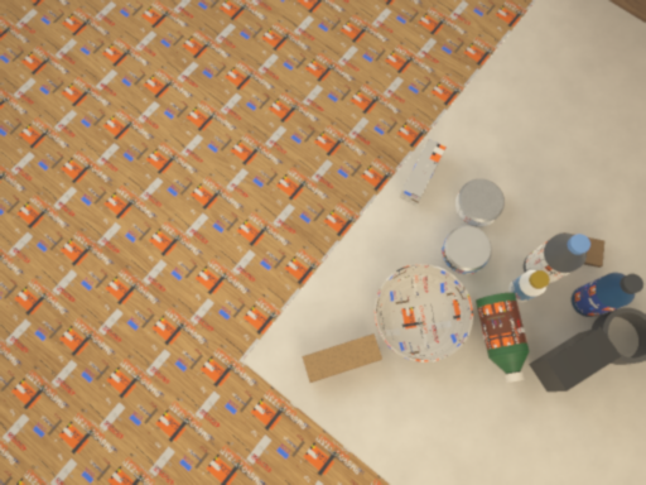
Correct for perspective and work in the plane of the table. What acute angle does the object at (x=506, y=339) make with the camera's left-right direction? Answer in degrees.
81
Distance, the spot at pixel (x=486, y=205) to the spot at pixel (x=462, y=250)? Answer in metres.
0.10
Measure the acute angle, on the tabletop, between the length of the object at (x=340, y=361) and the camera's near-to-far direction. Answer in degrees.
72
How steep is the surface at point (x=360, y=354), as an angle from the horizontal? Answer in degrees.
0
